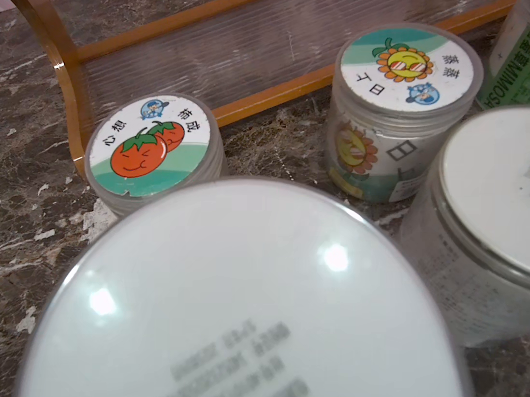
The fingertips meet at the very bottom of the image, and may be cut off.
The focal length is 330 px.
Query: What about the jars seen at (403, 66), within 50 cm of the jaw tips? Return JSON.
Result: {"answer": true}
